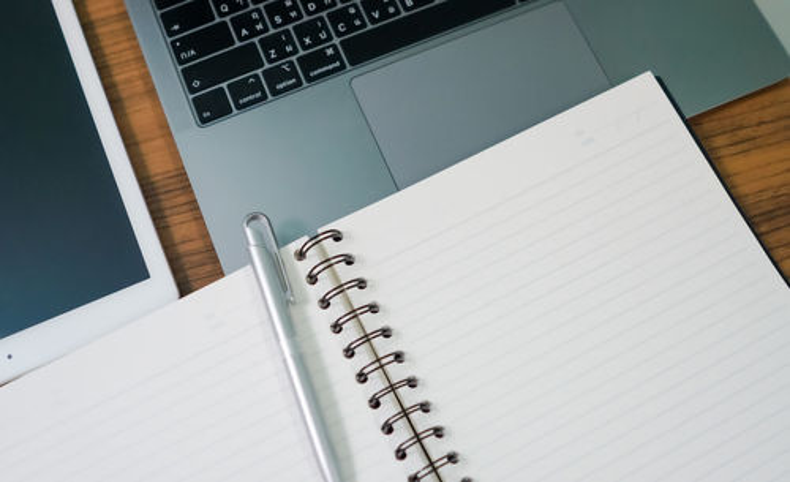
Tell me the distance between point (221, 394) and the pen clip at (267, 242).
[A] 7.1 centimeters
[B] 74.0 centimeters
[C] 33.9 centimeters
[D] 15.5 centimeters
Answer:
[A]
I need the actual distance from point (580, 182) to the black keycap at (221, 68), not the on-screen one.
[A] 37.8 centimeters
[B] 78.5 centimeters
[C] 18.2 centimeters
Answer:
[C]
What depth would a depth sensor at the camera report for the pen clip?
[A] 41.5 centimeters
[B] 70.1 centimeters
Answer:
[A]
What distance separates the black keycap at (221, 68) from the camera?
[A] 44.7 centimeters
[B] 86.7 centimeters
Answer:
[A]
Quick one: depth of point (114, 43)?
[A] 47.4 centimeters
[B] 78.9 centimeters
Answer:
[A]
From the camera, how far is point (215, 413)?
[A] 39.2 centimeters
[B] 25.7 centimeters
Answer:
[A]
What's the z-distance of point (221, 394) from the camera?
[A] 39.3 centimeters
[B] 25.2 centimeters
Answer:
[A]
